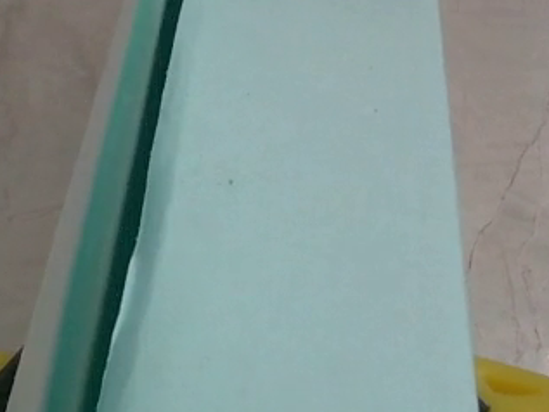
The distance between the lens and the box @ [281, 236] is 7.1 cm.
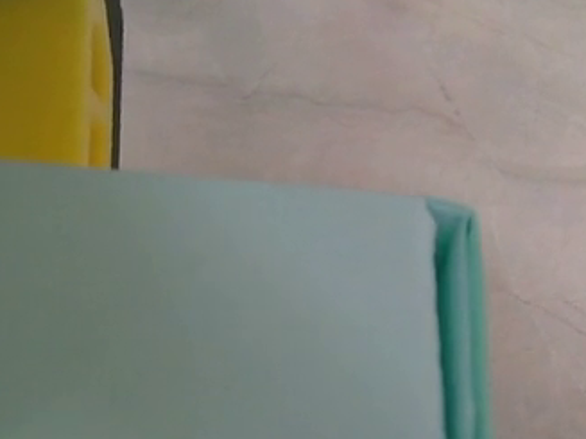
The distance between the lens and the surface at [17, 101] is 9.1 cm.
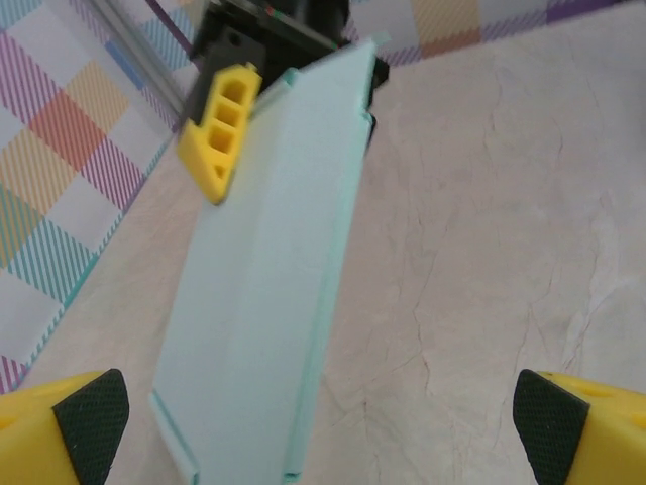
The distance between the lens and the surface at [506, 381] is 26.9 cm.
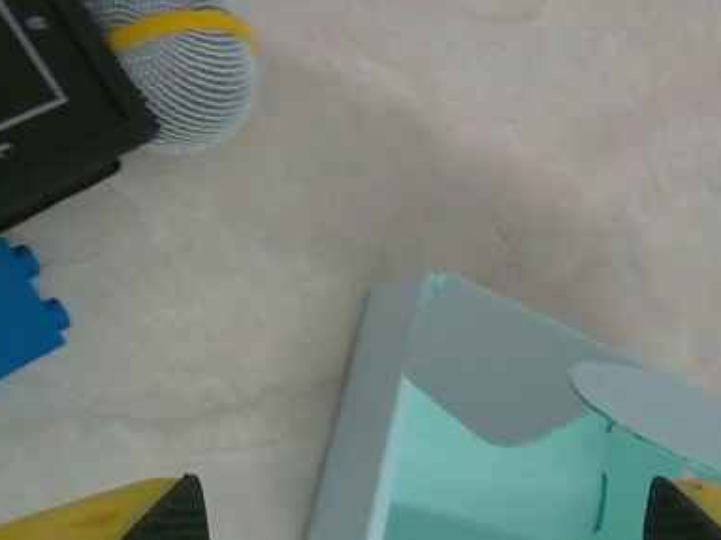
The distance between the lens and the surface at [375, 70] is 30.7 cm.
